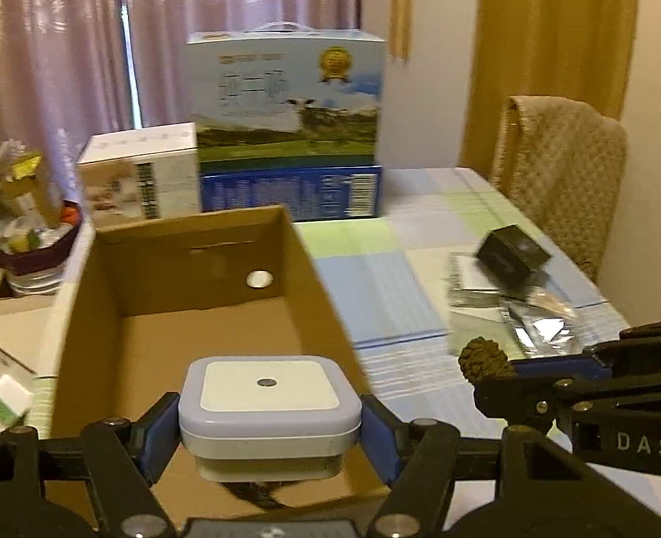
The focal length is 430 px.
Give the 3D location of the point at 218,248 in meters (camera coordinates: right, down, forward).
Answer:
(-0.124, -0.023, 0.466)

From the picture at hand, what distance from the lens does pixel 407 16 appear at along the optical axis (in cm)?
99.0

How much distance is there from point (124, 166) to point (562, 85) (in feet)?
3.089

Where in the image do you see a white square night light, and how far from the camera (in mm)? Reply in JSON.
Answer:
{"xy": [269, 411], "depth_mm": 116}

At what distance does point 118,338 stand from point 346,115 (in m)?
0.434

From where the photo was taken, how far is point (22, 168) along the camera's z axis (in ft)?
3.120

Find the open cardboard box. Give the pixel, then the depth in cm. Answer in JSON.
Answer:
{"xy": [191, 301], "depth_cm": 49.5}

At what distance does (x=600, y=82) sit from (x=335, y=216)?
2.631 feet

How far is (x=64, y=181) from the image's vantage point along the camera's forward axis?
4.698 ft

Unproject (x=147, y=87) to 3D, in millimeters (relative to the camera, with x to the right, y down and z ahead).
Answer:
(-635, -663, 1346)

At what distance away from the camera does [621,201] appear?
0.969 m

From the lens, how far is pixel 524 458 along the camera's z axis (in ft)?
0.266

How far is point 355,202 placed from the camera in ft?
2.261

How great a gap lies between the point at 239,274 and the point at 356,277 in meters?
0.172

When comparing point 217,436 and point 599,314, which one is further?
point 599,314

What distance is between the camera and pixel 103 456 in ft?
0.238

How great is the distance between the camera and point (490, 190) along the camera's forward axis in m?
0.831

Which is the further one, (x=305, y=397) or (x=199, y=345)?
(x=199, y=345)

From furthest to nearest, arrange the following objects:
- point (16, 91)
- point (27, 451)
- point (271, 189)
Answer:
1. point (16, 91)
2. point (271, 189)
3. point (27, 451)
